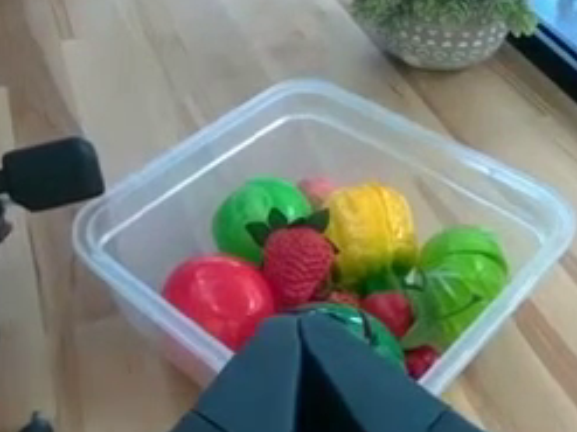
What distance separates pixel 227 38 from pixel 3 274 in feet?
0.88

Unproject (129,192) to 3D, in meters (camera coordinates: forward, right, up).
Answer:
(0.361, -0.077, 0.011)

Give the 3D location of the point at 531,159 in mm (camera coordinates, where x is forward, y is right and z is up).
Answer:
(478, 146, 34)

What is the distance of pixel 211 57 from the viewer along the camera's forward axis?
0.56 meters

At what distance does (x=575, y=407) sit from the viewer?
350mm

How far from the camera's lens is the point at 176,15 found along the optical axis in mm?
601

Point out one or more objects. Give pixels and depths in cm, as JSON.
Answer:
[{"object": "tupperware", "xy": [169, 204], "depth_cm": 38.8}]

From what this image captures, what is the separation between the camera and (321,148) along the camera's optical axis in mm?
443

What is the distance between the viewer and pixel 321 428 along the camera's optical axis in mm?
87

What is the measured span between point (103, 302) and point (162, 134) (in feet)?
0.47

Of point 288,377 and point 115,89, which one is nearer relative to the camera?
point 288,377

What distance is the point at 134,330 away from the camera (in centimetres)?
37.1

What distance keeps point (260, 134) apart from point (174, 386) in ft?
0.48

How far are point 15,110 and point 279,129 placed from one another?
0.635 feet

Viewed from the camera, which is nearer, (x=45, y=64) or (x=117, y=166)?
(x=117, y=166)

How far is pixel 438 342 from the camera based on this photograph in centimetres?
34.3

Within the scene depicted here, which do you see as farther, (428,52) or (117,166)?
(428,52)

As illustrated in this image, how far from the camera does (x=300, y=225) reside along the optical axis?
1.189 feet
